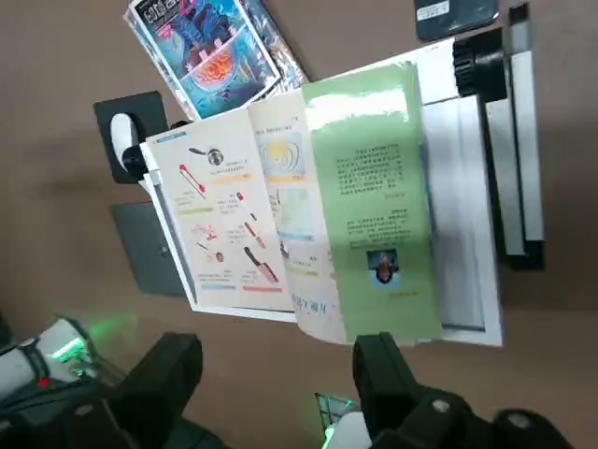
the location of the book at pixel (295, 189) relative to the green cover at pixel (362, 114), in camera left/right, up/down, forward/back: 5cm to the left, 6cm down and 4cm forward
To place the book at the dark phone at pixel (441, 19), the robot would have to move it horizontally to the right in the image.
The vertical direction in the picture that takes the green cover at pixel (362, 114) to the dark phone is up.
